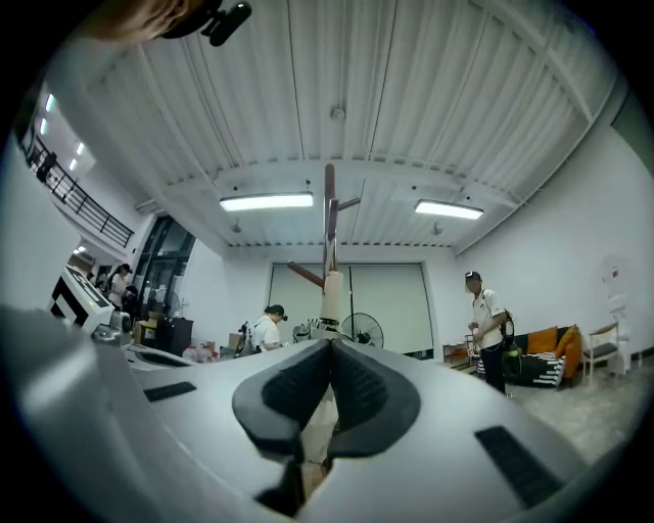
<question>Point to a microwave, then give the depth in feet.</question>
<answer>No microwave in view, so I can't say.</answer>
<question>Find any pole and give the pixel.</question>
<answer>329,219</answer>
